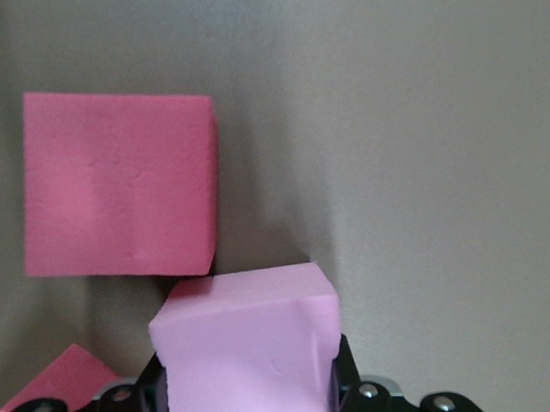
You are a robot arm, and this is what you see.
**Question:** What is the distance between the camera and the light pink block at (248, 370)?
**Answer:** Roughly 12.9 cm.

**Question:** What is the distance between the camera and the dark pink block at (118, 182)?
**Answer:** Roughly 13.2 cm.

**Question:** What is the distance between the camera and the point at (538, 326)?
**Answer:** Roughly 20.9 cm.

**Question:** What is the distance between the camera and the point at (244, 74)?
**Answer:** Roughly 19.2 cm.

